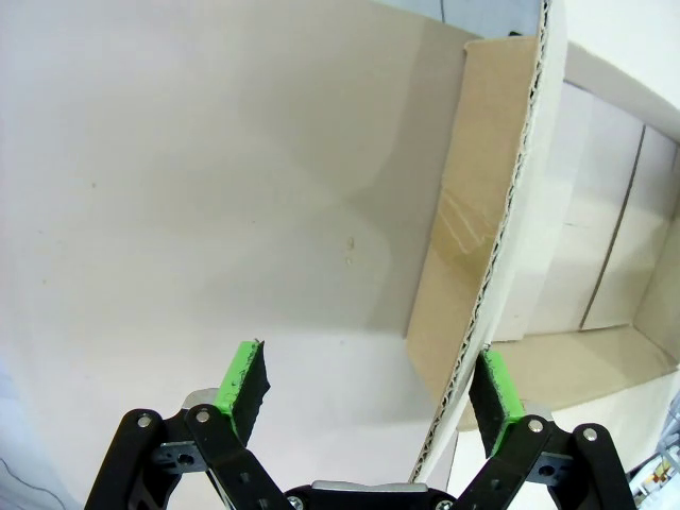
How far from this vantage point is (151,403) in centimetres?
31.6

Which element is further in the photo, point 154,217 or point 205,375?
point 205,375

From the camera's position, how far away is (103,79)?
7.80 inches

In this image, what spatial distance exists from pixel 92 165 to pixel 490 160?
0.259 metres

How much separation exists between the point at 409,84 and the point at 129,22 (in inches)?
7.56

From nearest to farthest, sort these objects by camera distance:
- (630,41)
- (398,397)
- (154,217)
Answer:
1. (630,41)
2. (154,217)
3. (398,397)

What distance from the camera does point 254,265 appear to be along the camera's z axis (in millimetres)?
277

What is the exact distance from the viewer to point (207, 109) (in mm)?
224

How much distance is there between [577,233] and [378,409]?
0.263 m

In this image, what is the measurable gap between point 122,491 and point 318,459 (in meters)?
0.368

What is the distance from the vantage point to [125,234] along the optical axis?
0.247 meters

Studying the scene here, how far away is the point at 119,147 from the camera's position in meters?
0.221

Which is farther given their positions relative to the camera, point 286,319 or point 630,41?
point 286,319

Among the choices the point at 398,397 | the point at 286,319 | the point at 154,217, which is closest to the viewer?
the point at 154,217

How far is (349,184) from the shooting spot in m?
0.264

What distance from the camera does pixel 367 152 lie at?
10.11 inches

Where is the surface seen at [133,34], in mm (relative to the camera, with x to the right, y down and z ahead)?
(-131, -144, 190)

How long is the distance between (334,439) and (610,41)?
16.34 inches

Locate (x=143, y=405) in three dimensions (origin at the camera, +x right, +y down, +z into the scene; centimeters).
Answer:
(-18.5, 13.7, 31.5)

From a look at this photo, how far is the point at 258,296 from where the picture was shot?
11.38 inches

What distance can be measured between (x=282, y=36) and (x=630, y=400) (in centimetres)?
44.9

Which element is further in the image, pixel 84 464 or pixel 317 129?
pixel 84 464

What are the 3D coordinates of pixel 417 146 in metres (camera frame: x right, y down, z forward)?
(0.054, -0.081, 0.261)
